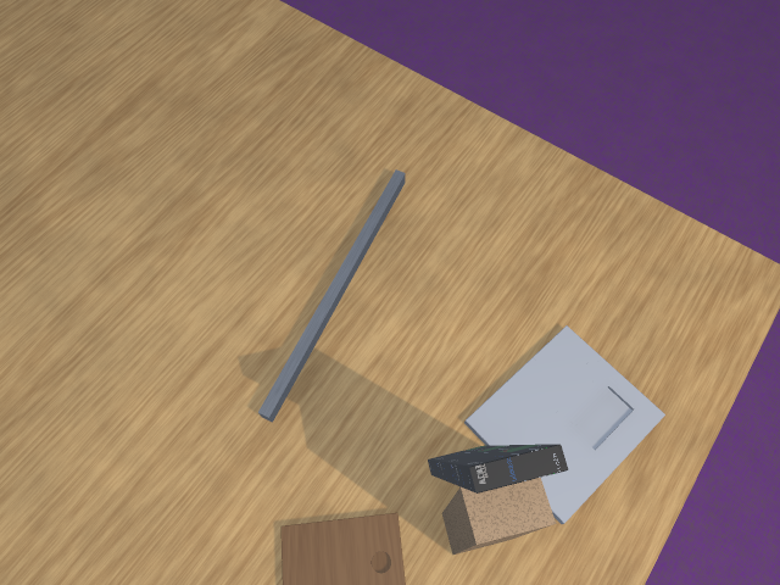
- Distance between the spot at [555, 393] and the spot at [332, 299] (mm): 210
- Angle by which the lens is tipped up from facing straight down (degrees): 25
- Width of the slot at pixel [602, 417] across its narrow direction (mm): 27
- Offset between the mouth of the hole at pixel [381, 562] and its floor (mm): 4
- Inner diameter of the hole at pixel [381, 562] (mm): 15
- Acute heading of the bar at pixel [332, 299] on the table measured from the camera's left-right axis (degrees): 65
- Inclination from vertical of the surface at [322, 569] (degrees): 90
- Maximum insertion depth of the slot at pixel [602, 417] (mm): 4
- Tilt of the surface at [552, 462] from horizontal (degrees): 11
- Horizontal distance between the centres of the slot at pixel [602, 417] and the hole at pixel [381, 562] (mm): 214
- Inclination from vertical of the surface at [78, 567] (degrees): 90
